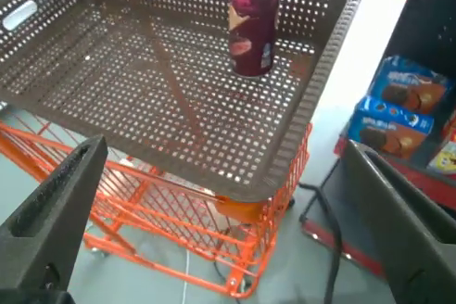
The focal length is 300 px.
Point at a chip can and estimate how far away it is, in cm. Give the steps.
Pixel: (253, 37)
Edge pixels: (229, 33), (275, 37)
Span in the image = √((275 − 229)² + (37 − 33)²) = 46 px
Actual span ≈ 6.0 cm
Depth = focal length × actual span / span in the image = 300 × 6.0 / 46 = 39.1 cm
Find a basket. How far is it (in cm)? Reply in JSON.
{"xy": [135, 106], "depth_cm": 44.9}
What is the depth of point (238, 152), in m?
0.38
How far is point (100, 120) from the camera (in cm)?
44.3
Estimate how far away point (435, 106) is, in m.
0.66
